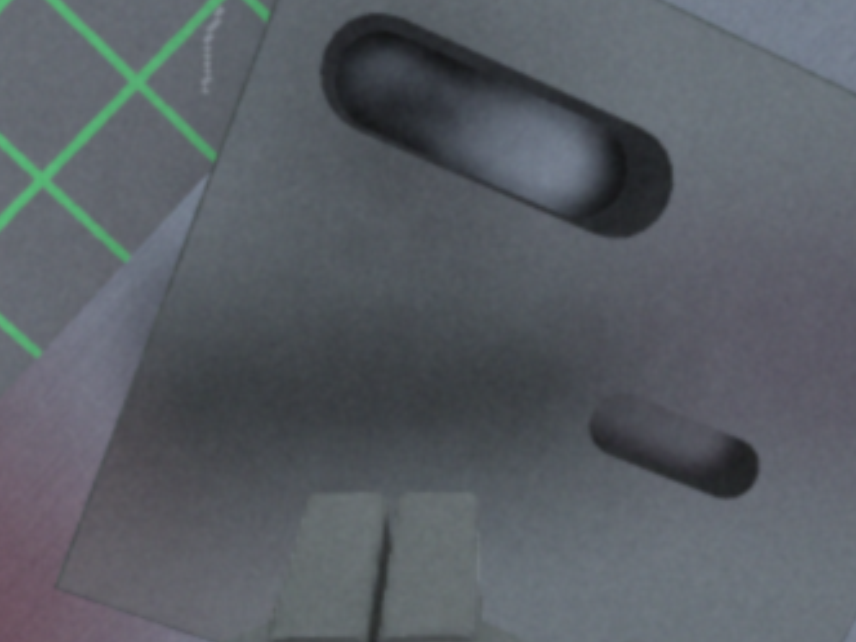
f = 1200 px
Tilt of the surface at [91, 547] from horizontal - 0°
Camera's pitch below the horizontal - 80°
